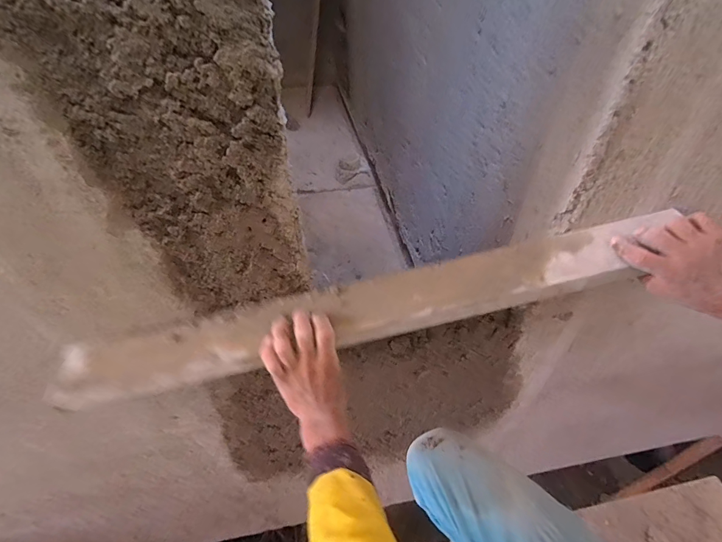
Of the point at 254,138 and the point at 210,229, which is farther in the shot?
the point at 210,229

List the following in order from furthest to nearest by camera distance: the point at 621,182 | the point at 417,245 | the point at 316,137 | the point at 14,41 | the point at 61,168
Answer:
the point at 316,137 → the point at 417,245 → the point at 621,182 → the point at 61,168 → the point at 14,41

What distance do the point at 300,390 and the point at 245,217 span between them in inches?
8.18

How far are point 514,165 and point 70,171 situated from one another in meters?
0.549

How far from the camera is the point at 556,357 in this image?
2.491 ft

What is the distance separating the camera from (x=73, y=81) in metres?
0.287

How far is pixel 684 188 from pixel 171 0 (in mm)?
594

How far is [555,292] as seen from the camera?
45.3 centimetres

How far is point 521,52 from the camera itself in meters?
0.511

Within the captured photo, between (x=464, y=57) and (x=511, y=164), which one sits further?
(x=464, y=57)

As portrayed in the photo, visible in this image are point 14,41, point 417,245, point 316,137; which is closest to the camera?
point 14,41

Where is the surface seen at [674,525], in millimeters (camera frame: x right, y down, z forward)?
(606, 492, 725)

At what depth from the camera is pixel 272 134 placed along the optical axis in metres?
0.347

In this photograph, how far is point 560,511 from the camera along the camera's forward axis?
20.75 inches

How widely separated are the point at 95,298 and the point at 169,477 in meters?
0.567

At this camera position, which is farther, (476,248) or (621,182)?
(476,248)

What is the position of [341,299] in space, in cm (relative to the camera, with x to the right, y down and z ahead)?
(-2.5, 3.6, 47.1)

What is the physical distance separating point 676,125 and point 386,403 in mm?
620

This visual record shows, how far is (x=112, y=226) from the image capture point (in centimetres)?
37.3

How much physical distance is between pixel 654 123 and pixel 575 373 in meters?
0.589

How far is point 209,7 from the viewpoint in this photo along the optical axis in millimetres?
269

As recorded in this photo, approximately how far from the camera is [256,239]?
0.417m

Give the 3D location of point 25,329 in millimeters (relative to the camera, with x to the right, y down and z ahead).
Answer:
(-399, 69, 447)
